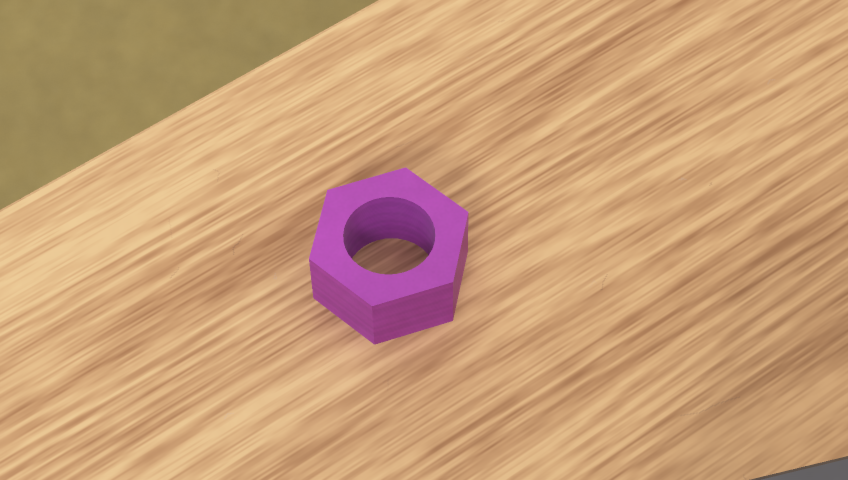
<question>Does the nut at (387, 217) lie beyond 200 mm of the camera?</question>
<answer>Yes</answer>
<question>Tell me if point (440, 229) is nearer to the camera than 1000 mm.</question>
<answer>Yes</answer>
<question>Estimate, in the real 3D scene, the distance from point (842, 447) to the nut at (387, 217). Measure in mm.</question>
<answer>112 mm</answer>
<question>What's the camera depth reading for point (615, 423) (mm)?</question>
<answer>422 mm</answer>
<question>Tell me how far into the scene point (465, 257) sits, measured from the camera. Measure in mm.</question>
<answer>442 mm</answer>
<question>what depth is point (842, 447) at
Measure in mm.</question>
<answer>418 mm</answer>
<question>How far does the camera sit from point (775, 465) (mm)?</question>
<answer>416 mm</answer>
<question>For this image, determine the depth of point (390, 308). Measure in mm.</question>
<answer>422 mm</answer>
